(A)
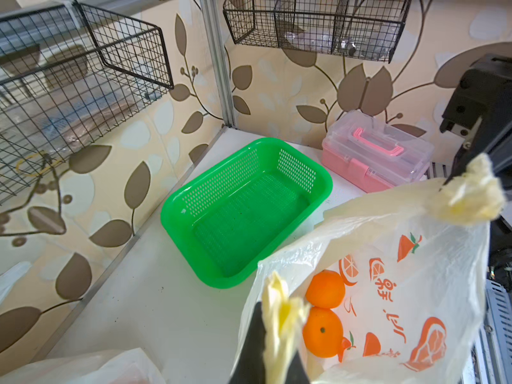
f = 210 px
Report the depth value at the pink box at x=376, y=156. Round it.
around 0.53 m
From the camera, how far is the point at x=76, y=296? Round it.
around 0.50 m
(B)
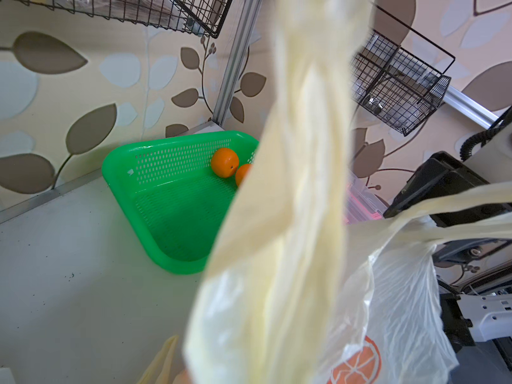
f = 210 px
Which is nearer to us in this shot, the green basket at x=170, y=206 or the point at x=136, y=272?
the point at x=136, y=272
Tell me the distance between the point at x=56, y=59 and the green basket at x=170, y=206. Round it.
around 0.28 m
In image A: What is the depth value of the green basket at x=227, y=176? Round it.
around 0.60 m
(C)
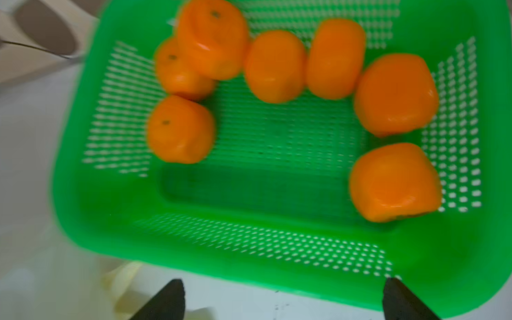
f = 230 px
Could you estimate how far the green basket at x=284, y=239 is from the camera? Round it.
around 0.22 m
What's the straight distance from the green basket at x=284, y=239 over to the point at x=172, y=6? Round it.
around 0.27 m
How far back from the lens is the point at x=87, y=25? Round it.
around 0.38 m
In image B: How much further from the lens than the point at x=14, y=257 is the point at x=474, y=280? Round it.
around 0.34 m
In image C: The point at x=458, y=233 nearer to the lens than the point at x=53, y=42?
yes
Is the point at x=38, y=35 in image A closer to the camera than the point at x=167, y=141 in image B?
yes
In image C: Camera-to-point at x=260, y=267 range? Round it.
around 0.17 m
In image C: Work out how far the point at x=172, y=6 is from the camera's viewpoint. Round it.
around 0.27 m
